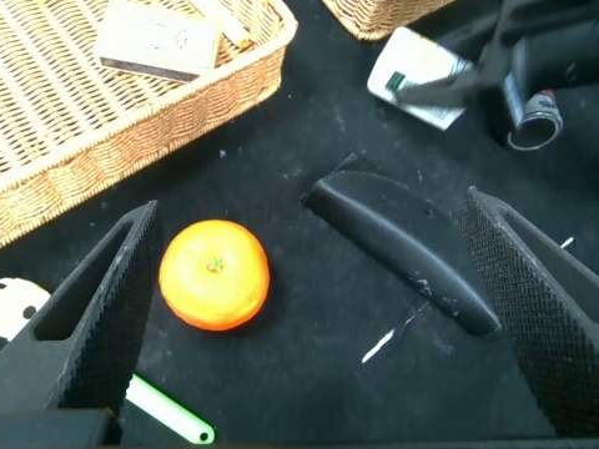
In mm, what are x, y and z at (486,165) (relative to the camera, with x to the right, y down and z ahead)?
(178, -57, 392)

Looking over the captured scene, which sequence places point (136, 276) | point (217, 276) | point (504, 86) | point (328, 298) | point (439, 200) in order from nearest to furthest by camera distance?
point (136, 276) → point (217, 276) → point (504, 86) → point (328, 298) → point (439, 200)

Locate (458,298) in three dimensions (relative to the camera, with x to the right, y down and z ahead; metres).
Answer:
(0.118, 0.055, 0.305)

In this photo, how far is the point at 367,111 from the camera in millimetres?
385

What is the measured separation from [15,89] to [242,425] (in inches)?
12.35

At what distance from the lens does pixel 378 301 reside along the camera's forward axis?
1.059 ft

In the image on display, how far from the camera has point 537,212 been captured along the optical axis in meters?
0.385

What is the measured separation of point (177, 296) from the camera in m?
0.249

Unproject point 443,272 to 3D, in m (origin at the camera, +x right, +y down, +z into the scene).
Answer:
(0.106, 0.036, 0.303)

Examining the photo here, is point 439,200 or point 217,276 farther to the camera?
point 439,200

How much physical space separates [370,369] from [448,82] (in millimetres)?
224

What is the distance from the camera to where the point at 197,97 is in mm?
293

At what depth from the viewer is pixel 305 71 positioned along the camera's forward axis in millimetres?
386

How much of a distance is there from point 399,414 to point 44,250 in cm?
28.5

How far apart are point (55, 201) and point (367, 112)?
0.905 feet

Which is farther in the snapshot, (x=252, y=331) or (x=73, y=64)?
(x=73, y=64)

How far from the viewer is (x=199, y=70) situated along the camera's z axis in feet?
1.090

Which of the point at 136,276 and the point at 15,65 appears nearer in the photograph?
the point at 136,276

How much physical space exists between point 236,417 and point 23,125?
274 millimetres

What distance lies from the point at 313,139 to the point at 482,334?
211mm

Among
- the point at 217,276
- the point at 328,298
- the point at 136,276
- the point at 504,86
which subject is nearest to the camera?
the point at 136,276

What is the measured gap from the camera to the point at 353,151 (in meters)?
0.366

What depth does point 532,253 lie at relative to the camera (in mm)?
96
